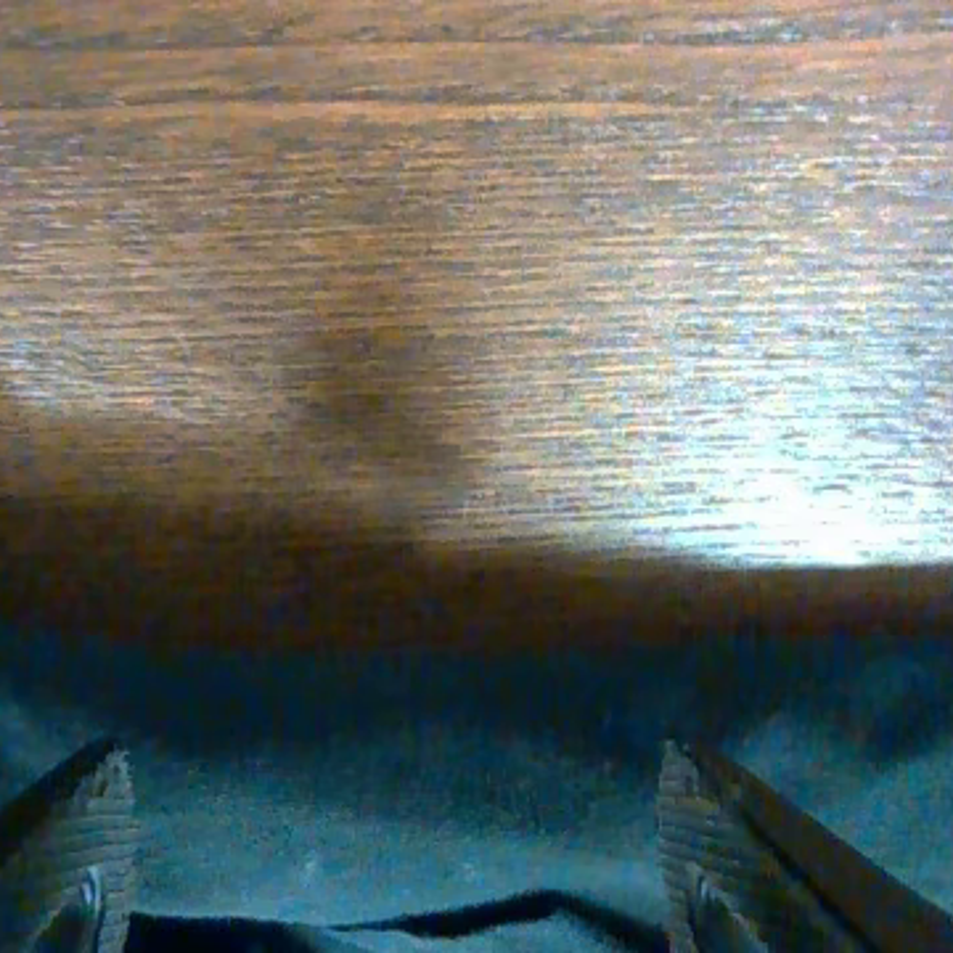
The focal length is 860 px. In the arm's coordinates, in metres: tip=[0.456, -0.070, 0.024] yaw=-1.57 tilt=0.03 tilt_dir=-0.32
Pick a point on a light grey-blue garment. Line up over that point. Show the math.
Light grey-blue garment: at (379, 784)
Going straight down, the gripper lands at: (394, 672)
Offset right in the image ≈ -0.001 m
Offset up in the image ≈ -0.010 m
Image right, in the arm's axes = (cos(yaw), sin(yaw)) = (cos(-1.57), sin(-1.57)) = (0.001, -1.000)
Image up, in the arm's axes = (-sin(yaw), cos(yaw)) = (1.000, 0.001)
Move = offset right × image right + offset up × image up = -0.001 × (0.001, -1.000) + (-0.010) × (1.000, 0.001) = (-0.010, 0.001) m
Goal = tip + move = (0.456, -0.070) + (-0.010, 0.001) = (0.446, -0.069) m
Length of the move = √((-0.010)² + 0.001²) = 0.010 m
Already lined up (within 0.02 m)? 0.010 < 0.02, so yes
